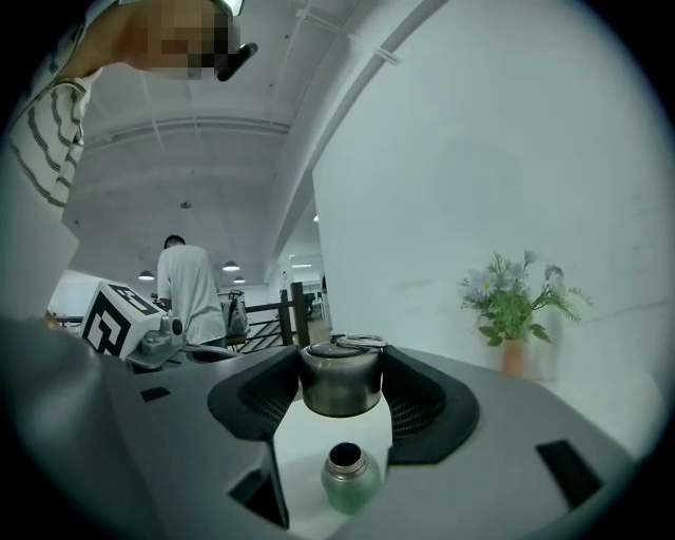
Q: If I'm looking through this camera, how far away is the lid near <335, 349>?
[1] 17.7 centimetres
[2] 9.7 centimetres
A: 2
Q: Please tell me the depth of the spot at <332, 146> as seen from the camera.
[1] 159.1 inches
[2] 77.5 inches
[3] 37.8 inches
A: 3
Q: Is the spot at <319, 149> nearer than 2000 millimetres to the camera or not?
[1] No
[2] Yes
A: 2
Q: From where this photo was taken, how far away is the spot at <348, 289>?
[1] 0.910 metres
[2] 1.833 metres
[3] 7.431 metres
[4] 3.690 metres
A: 1
